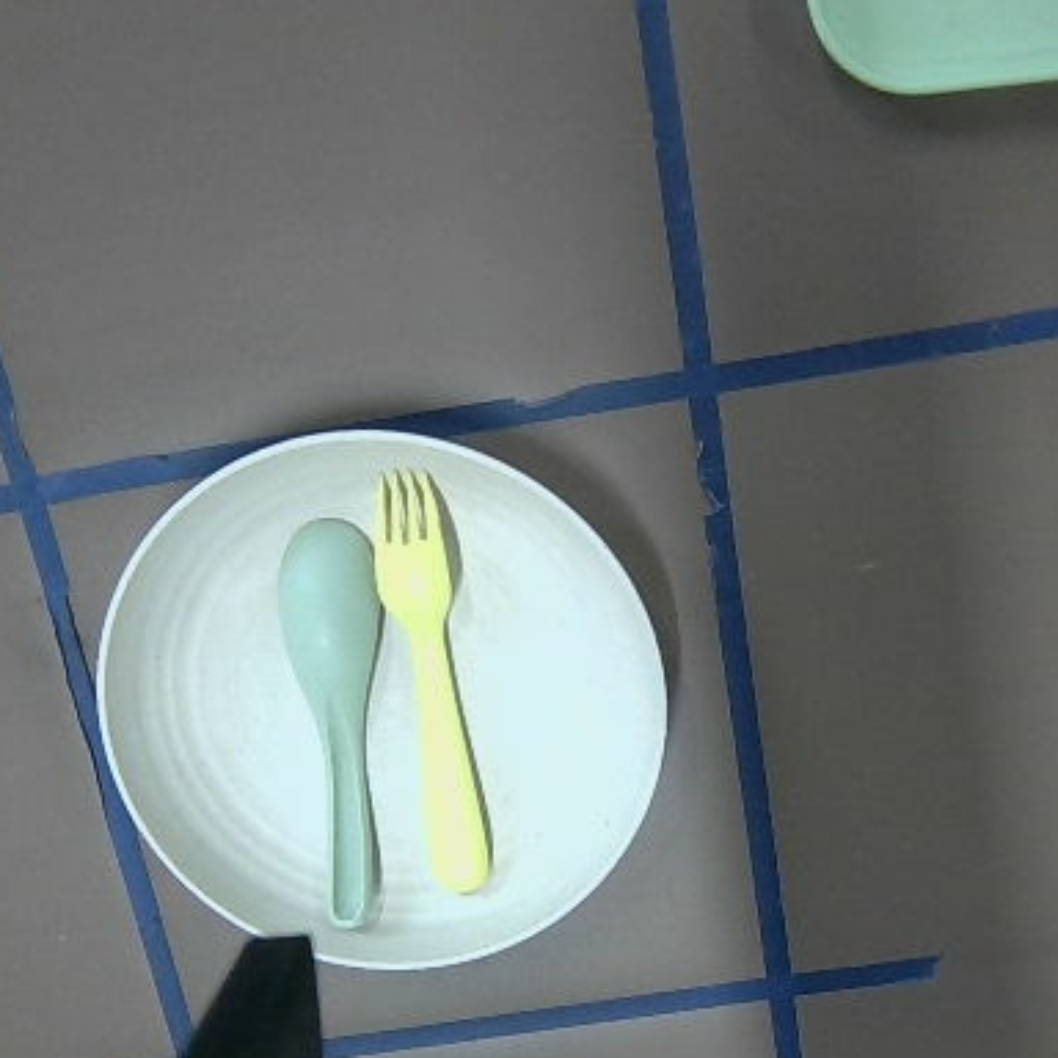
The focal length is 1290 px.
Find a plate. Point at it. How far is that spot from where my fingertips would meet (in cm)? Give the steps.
Where the fingertips would meet: at (702, 964), depth ~ 15.9 cm
Plate: at (210, 737), depth ~ 47.6 cm
Forward = object depth - fingertip depth = 47.6 - 15.9 = 31.7 cm
Right of the fingertips ~ -15.9 cm
Down from the fingertips ~ -0.7 cm
Straight-line distance = sqrt(forward**2 + right**2 + down**2) = sqrt(31.7**2 + (-15.9)**2 + (-0.7)**2) = 35.5 cm
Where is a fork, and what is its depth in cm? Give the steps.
Location: (411, 566)
Edge pixels: (396, 471), (466, 892)
Span in pixels = sqrt((466 - 396)**2 + (892 - 471)**2) = 427 px
Actual span ~ 15.8 cm
Distance from the camera = focal length * actual span / span in pixels = 1290 * 15.8 / 427 = 47.7 cm
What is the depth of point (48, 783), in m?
0.49
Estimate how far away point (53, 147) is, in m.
0.42
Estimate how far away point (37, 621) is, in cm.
46.9
